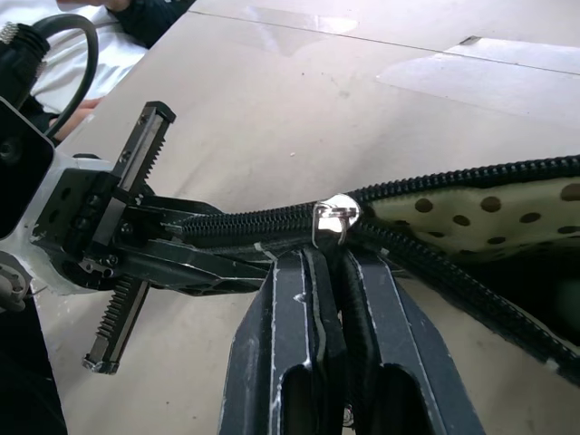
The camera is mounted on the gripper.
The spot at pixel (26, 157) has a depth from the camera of 14.0 cm.
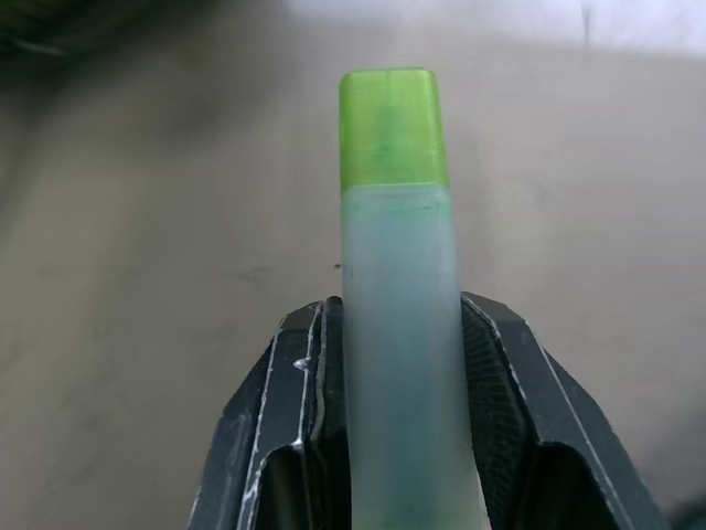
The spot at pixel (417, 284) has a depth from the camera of 8.3 cm.
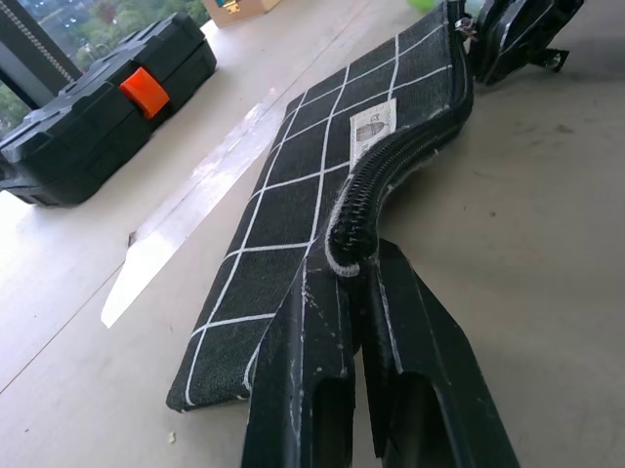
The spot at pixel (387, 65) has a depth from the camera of 20.4 cm.
